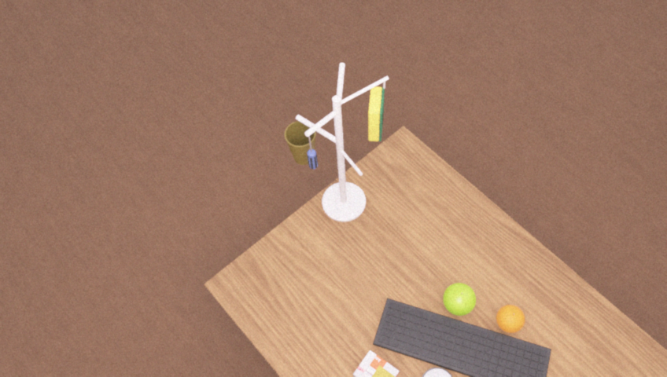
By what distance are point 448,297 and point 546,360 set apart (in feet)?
0.94

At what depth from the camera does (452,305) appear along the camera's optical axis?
1569 millimetres

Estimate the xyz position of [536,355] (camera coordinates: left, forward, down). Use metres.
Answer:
(-0.511, 1.545, 0.422)

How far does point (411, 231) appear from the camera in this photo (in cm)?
174.4

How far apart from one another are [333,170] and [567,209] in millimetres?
961

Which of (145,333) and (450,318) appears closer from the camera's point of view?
(450,318)

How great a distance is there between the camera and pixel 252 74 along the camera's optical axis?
9.417 ft

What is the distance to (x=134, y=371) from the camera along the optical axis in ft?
7.32

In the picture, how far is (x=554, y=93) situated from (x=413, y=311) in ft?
5.09

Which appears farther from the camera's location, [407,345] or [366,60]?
[366,60]

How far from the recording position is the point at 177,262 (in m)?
2.43

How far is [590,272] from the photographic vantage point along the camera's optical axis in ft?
7.63

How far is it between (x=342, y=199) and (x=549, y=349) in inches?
26.66

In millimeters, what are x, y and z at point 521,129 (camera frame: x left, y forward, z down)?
(-816, 2652, -257)

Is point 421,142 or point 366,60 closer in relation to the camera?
point 421,142

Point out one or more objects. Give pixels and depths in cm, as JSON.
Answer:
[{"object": "keyboard", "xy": [458, 344], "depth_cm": 156.9}, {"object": "box", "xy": [375, 367], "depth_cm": 153.8}, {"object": "cup", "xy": [299, 139], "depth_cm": 155.4}, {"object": "sponge", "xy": [376, 114], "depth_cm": 133.3}]

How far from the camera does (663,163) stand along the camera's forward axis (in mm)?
2537

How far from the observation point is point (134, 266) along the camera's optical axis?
2.43 metres
